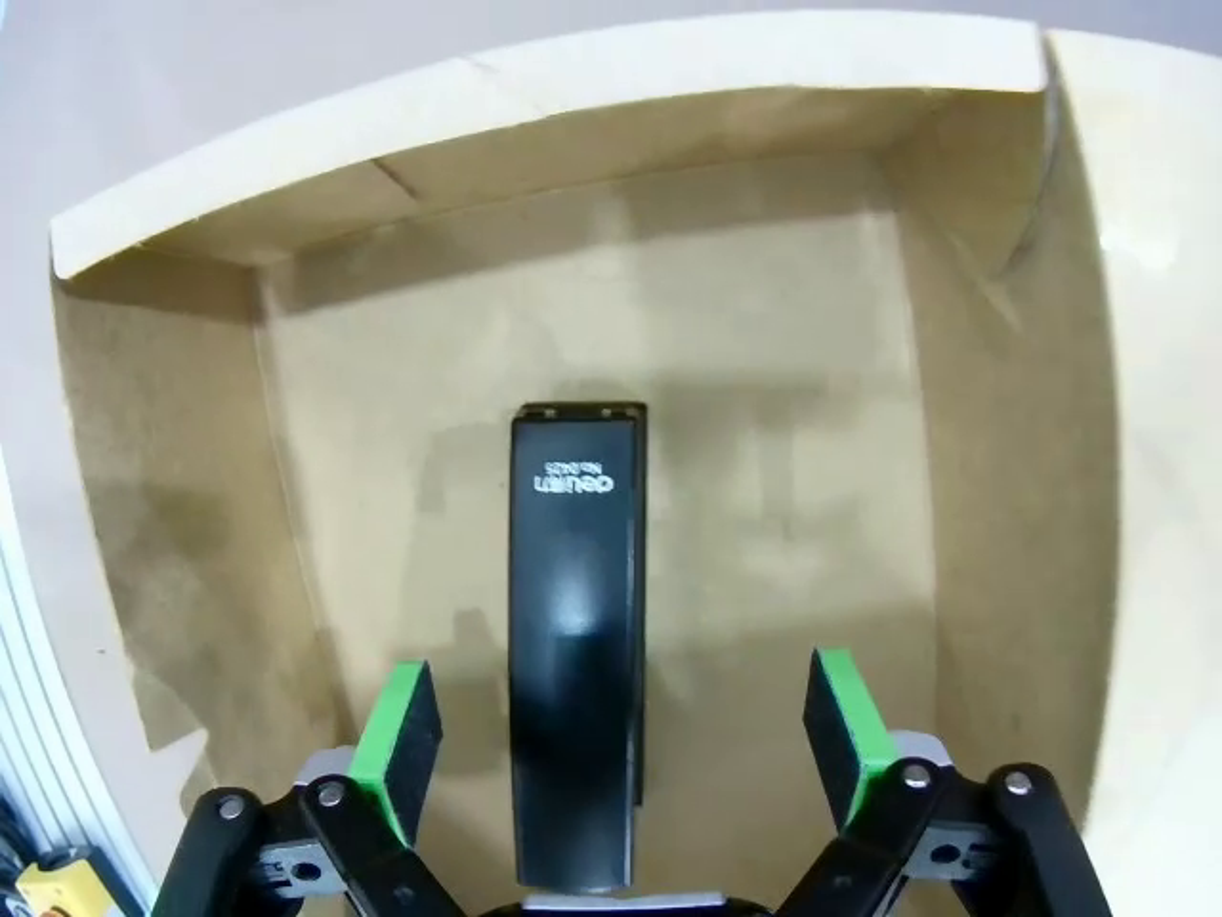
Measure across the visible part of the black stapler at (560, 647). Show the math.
Real span ≈ 2.7 cm
Edge pixels: (509, 647), (645, 648)
Span in the image = √((645 - 509)² + (648 - 647)²) = 136 px
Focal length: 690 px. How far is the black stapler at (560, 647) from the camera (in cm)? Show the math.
Depth = focal length · real span / span in the image = 690 · 2.7 / 136 = 13.7 cm
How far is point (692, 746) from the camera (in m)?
0.193
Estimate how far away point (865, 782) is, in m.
0.102
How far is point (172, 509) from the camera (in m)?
0.127
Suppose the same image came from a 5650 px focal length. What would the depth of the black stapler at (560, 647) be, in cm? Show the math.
Depth = focal length · real span / span in the image = 5650 · 2.7 / 136 = 112.2 cm
